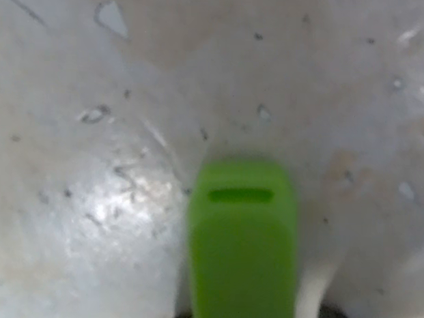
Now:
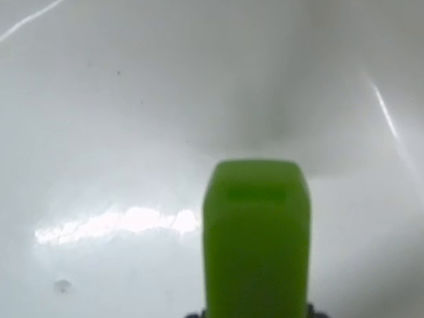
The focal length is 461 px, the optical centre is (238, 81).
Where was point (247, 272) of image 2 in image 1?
moved
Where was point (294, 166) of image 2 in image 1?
moved
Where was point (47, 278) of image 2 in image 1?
out of view
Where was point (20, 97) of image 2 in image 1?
out of view
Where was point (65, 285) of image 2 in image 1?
out of view
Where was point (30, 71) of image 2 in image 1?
out of view
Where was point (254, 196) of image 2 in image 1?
moved
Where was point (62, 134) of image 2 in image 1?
out of view
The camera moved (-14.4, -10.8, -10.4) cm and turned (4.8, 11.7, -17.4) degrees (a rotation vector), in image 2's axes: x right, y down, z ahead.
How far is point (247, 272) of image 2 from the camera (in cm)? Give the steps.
Match in image 1: it moved, so can't triangulate
Depth by eye ≈ 7.8 cm
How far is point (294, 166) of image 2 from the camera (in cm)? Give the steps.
Match in image 1: it moved, so can't triangulate
Depth by eye ≈ 8.1 cm
